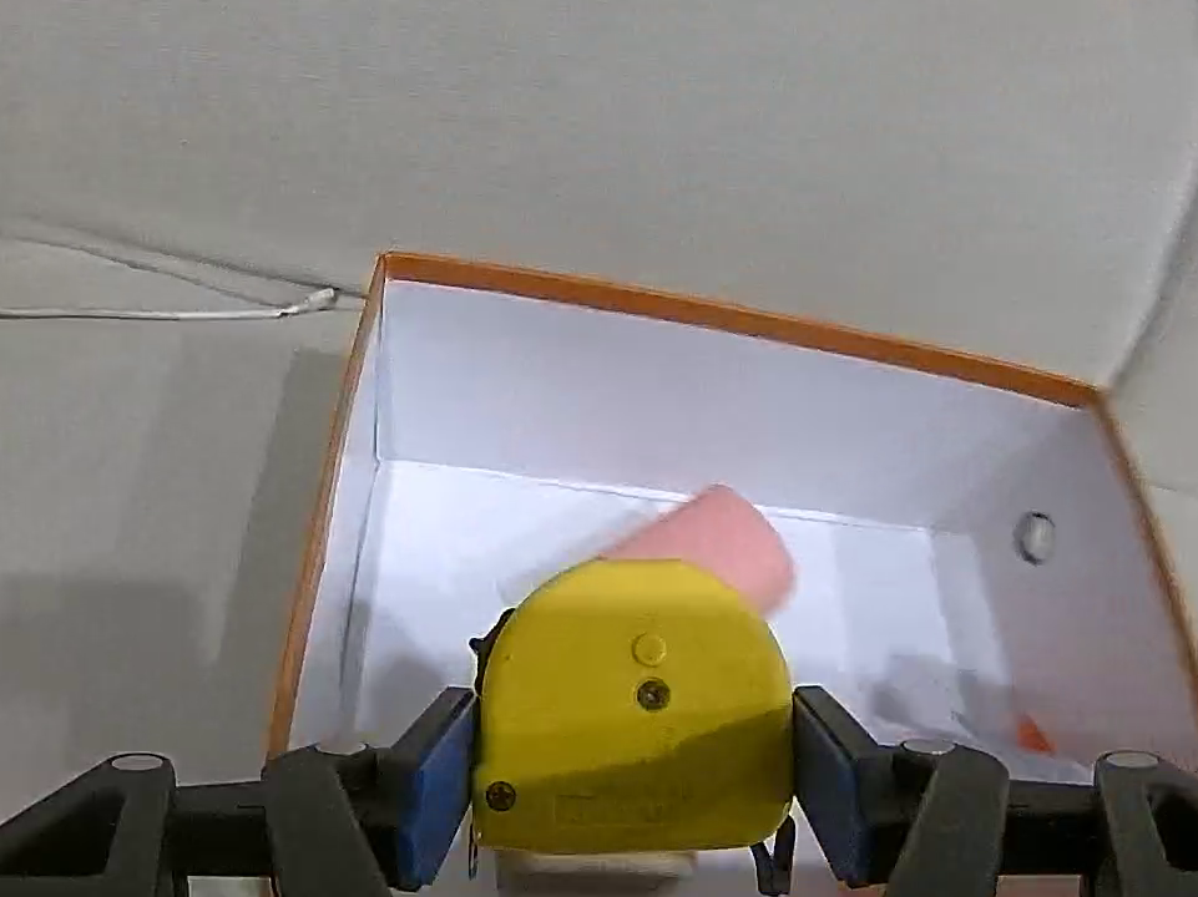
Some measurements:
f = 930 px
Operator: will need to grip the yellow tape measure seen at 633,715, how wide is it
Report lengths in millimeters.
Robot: 51
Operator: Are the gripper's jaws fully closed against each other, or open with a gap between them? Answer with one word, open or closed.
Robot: Open
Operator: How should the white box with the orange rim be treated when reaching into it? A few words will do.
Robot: Gently, without bumping its sides
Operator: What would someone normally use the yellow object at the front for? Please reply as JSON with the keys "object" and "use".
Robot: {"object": "tape measure", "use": "measuring lengths"}
